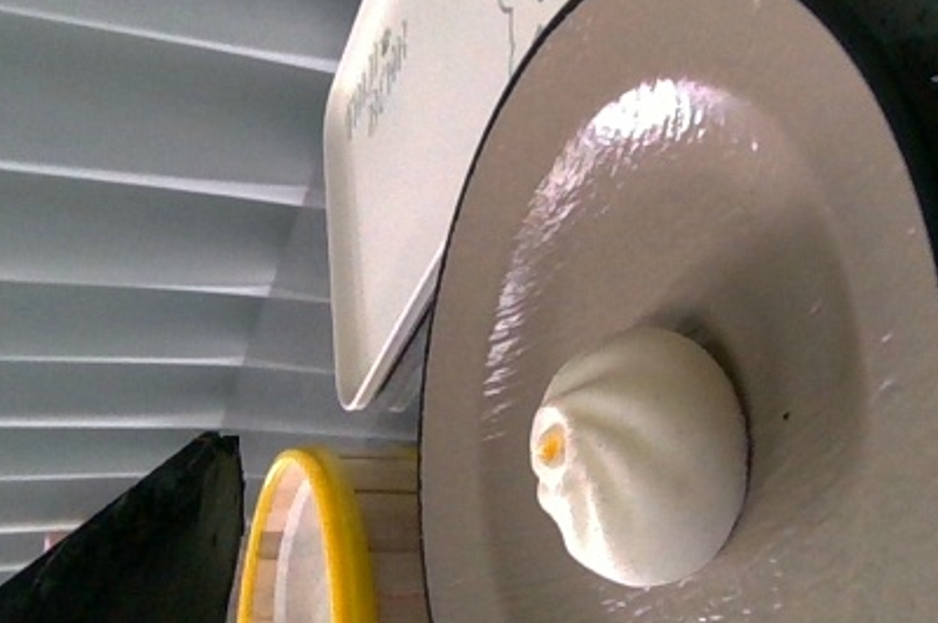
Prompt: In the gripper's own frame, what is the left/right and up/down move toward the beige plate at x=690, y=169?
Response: You'd move 3.4 centimeters to the right and 2.9 centimeters down.

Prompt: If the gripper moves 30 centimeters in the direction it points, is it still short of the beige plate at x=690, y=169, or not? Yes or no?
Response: No.

